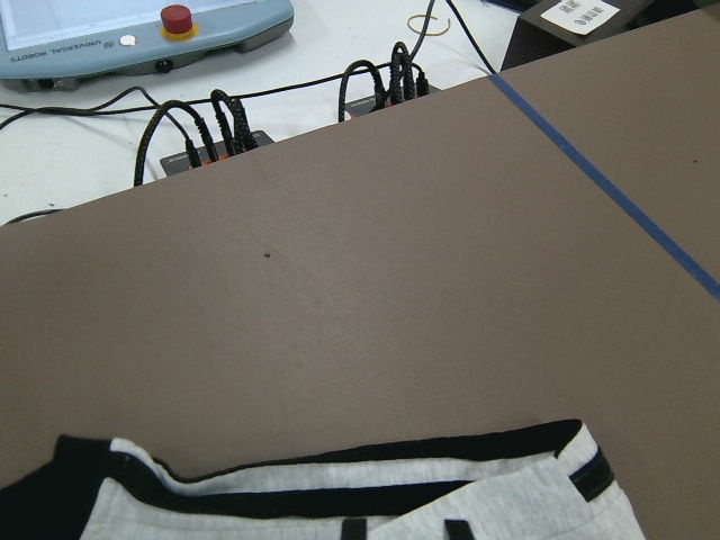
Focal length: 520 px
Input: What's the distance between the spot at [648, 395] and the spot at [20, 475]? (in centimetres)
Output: 28.5cm
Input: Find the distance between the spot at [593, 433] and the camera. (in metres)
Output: 0.241m
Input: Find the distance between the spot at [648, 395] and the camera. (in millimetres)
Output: 254mm
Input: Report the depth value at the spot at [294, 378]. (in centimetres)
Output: 24.6cm
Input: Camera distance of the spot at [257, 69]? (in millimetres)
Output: 548mm
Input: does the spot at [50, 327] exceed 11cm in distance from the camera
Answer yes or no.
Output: yes
